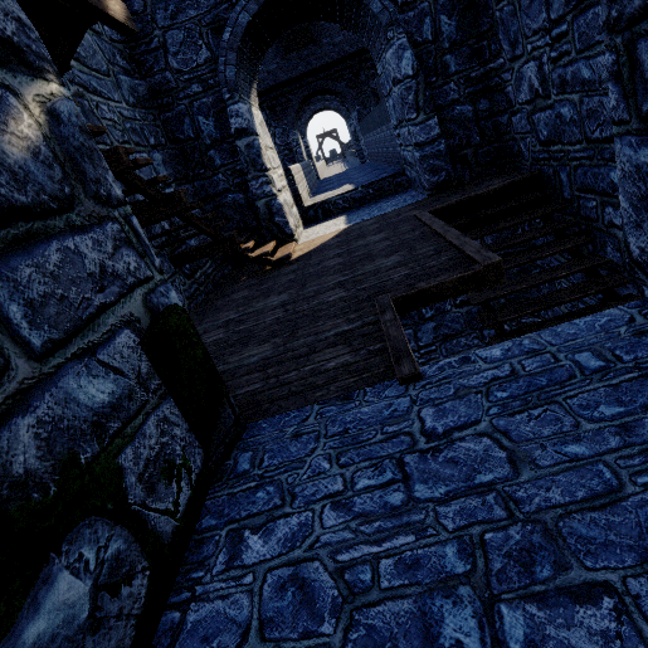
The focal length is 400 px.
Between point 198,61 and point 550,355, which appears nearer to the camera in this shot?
point 550,355

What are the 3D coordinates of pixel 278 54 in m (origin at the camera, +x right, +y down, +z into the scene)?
(-1.90, -11.40, 16.65)

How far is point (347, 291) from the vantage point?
4.51m

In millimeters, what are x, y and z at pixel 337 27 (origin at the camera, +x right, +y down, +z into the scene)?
(589, -12312, 16213)

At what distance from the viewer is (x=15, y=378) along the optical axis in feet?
4.56

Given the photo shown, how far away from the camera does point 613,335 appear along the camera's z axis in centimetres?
225

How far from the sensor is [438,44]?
6.93 meters

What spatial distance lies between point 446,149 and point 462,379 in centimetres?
637

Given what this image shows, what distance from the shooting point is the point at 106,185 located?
2.25 meters

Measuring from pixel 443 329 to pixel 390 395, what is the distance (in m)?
6.98

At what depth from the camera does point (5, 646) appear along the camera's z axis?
1.13 meters

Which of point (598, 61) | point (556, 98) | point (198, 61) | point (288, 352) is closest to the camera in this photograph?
point (288, 352)

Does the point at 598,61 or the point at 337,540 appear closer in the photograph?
the point at 337,540

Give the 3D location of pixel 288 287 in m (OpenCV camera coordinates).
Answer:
(-0.48, -0.51, 5.55)

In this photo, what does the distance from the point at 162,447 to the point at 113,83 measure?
6.52 m

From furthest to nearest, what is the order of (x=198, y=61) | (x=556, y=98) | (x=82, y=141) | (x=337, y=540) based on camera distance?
1. (x=198, y=61)
2. (x=556, y=98)
3. (x=82, y=141)
4. (x=337, y=540)

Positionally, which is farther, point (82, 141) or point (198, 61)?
point (198, 61)

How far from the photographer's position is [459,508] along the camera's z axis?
5.40 feet

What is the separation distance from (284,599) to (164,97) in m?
8.24

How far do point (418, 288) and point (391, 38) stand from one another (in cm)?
554

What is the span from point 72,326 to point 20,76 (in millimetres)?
1223

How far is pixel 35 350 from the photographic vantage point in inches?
58.9

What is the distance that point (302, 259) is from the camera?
268 inches
